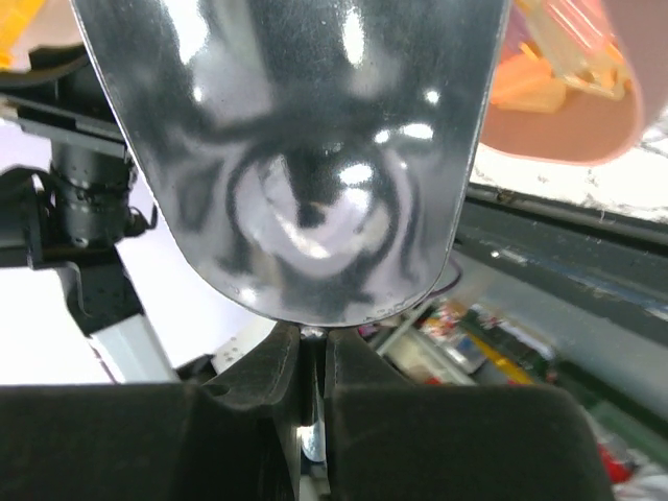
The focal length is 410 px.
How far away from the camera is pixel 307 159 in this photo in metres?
0.080

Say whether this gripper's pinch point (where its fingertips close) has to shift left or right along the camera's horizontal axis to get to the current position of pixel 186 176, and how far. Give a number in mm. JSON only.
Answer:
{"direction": "left", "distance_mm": 25}

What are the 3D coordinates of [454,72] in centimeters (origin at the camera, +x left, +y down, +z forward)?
(-2.0, -3.0, 6.8)

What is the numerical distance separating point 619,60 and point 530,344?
0.560m

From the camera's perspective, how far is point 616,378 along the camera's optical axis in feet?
1.575

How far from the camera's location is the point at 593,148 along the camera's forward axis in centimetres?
14.4

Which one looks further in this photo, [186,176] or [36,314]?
[36,314]

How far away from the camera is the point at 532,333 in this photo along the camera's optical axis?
0.612m

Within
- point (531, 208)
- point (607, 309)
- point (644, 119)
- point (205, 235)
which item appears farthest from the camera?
point (607, 309)

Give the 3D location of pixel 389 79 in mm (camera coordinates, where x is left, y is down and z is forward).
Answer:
(-9, -30, 70)

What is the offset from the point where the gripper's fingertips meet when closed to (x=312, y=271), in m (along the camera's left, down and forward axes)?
(-0.001, -0.015, -0.056)

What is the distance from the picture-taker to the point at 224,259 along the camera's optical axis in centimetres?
9.3

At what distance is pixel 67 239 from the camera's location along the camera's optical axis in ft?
1.157

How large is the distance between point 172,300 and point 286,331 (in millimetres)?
769

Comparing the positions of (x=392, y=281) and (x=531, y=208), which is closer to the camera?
(x=392, y=281)

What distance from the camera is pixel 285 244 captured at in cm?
9.0

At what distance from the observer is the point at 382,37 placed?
6.6cm

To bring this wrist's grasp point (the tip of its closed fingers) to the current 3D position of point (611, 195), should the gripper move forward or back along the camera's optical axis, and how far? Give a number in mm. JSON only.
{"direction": "forward", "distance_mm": 75}

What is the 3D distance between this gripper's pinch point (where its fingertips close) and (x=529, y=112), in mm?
128

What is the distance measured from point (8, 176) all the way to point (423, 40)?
364mm

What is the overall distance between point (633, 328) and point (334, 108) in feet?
1.198

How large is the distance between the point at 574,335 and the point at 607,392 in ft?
0.416

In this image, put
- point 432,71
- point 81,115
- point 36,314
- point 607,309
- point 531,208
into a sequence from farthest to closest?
point 36,314, point 607,309, point 531,208, point 81,115, point 432,71

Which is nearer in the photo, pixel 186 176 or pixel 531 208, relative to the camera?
pixel 186 176

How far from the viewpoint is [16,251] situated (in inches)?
12.86

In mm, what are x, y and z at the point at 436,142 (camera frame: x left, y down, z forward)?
(-19, -20, 76)

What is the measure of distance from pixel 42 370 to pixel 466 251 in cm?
75.5
